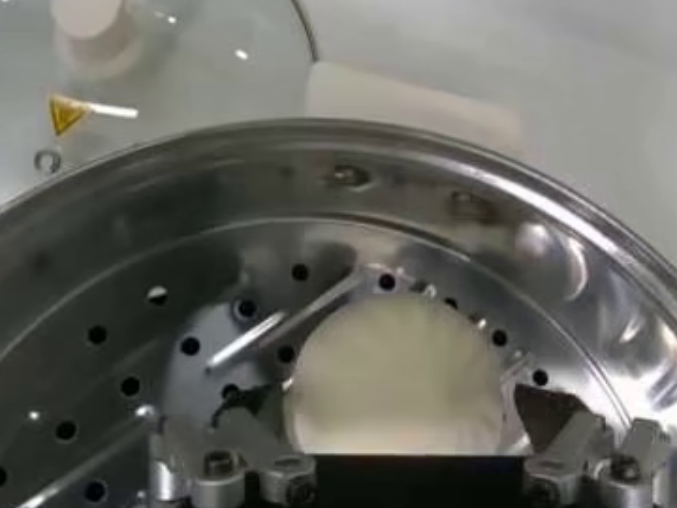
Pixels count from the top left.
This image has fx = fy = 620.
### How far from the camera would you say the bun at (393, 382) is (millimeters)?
Looks like 227 mm.

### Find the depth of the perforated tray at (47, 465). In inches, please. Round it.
8 in.

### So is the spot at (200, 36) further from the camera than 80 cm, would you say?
No

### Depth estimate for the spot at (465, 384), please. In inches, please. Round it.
9 in, roughly.

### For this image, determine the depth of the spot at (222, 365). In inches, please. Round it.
Maybe 9 in.

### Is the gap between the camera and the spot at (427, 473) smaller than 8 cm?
No

